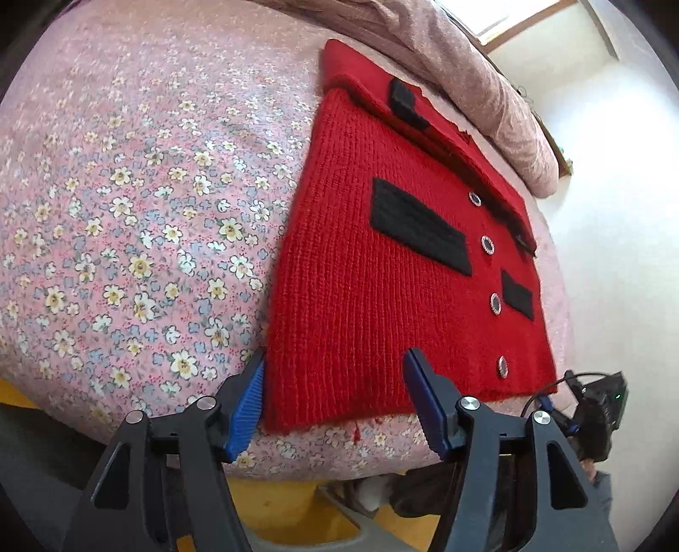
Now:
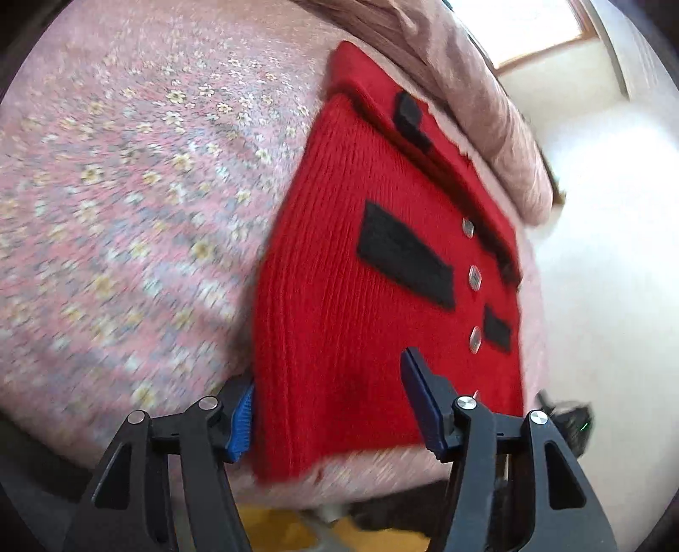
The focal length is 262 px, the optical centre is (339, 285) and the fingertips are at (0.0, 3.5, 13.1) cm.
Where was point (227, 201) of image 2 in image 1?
[247, 188]
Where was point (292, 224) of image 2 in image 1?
[306, 205]
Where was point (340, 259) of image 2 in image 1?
[355, 232]
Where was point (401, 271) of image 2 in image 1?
[415, 240]
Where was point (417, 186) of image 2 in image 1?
[420, 164]
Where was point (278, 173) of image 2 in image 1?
[289, 162]
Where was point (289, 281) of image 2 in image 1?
[306, 257]
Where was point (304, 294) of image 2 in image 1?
[323, 266]
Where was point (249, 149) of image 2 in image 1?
[261, 143]
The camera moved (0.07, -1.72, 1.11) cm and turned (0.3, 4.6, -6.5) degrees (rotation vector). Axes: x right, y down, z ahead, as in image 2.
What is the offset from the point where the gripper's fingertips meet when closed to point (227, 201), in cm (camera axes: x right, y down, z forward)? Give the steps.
Same point in image 1: (247, 188)
Lens distortion: too large to triangulate
Depth: about 11.6 cm
Right of the camera: about -5.6 cm
Down from the camera: about -4.1 cm
Offset = (right, down, depth) - fingertips = (-5.6, -4.1, 11.6) - (0.0, 3.5, 13.1) = (-5.6, -7.6, -1.5) cm
Is that point where the fingertips would close? no
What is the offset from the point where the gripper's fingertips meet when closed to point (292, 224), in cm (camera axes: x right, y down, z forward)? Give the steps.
Same point in image 1: (306, 205)
Lens distortion: too large to triangulate
Depth: about 13.3 cm
Right of the camera: about -2.5 cm
Down from the camera: about -3.2 cm
Offset = (right, down, depth) - fingertips = (-2.5, -3.2, 13.3) - (0.0, 3.5, 13.1) = (-2.5, -6.7, 0.2) cm
Is that point where the fingertips would close? no
